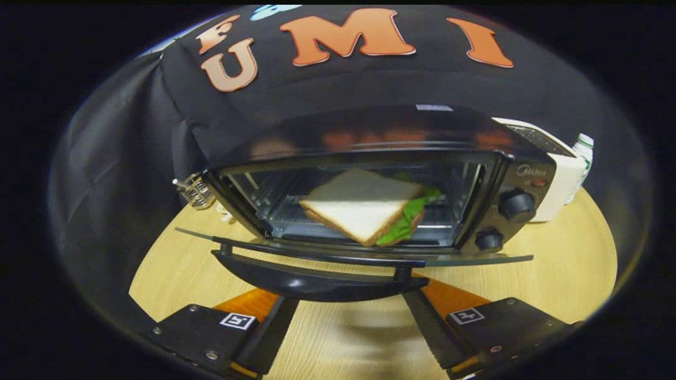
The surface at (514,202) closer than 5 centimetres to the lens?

nope

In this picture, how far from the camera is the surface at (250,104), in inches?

27.3 inches

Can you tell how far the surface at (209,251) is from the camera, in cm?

39.8 centimetres

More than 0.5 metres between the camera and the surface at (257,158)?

nope

